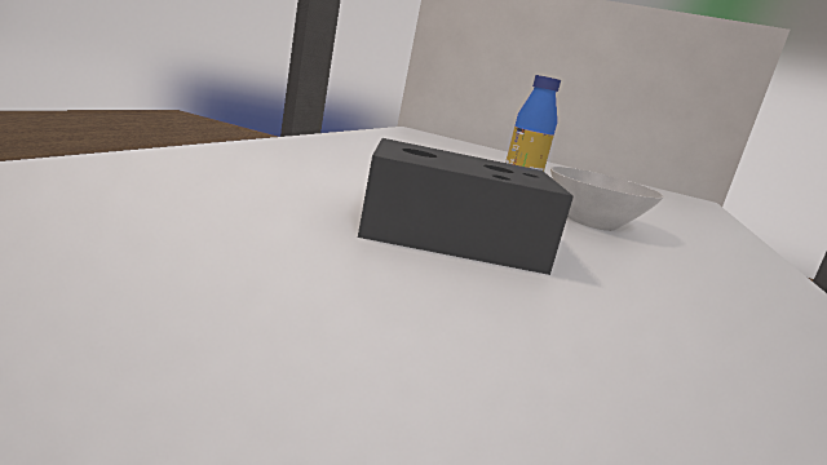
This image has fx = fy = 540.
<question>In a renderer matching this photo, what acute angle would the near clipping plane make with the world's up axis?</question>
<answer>About 17°.</answer>
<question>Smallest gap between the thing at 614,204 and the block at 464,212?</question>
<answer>About 9.3 cm.</answer>
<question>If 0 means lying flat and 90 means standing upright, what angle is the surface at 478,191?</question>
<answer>About 90°.</answer>
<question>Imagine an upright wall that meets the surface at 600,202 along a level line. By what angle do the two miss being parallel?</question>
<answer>About 35°.</answer>
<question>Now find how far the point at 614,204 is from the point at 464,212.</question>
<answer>About 24.4 cm.</answer>
